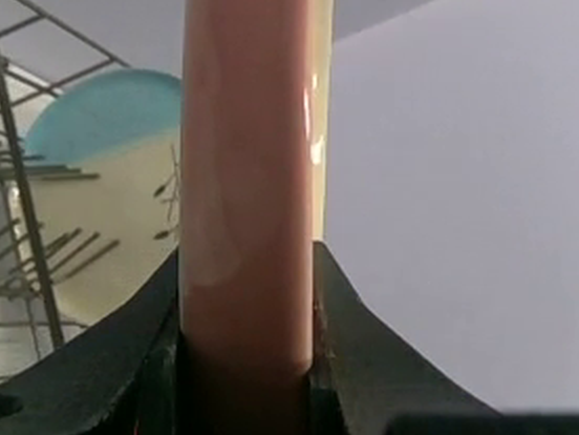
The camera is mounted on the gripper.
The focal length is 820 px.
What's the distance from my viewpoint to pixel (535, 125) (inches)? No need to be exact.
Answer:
39 in.
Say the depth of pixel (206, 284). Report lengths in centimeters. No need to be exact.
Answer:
9 cm.
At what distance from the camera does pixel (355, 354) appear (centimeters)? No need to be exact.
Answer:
9 cm.
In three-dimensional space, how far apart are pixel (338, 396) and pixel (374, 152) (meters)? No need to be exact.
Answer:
0.98 m.
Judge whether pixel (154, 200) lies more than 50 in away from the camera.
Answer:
No.
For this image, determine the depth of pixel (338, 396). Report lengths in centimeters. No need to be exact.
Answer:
8 cm.
